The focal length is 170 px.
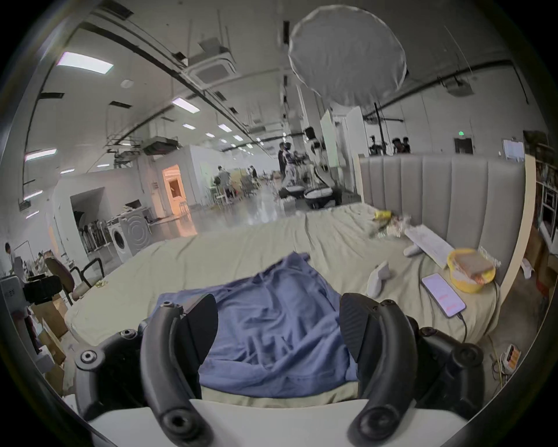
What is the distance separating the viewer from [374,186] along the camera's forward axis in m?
0.955

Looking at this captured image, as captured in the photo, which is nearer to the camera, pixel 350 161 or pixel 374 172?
pixel 374 172

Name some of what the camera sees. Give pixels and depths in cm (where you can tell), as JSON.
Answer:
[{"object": "grey headboard", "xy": [437, 193]}, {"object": "yellow bowl", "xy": [471, 271]}, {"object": "shirt", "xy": [272, 320], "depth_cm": 37.3}, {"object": "cable", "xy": [462, 318]}]

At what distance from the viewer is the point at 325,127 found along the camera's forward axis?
3.842 meters

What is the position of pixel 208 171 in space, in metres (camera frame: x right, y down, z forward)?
(-3.307, -2.441, 7.058)

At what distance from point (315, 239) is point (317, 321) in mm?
477

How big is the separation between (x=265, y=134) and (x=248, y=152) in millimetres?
1325

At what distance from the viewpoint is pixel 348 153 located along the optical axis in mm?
3335

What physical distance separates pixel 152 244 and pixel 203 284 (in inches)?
44.25

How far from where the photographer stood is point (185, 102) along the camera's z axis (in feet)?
10.663

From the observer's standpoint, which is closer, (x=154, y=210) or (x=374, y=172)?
(x=374, y=172)

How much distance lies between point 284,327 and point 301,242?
0.471 metres

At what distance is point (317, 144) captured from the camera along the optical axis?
2654 mm

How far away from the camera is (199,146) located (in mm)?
6607

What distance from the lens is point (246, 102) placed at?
6608 millimetres

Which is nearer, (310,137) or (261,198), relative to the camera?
(310,137)

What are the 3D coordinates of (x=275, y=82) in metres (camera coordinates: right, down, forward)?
(-0.166, -6.020, 5.348)

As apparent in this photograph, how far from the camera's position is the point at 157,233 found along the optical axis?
4294 millimetres
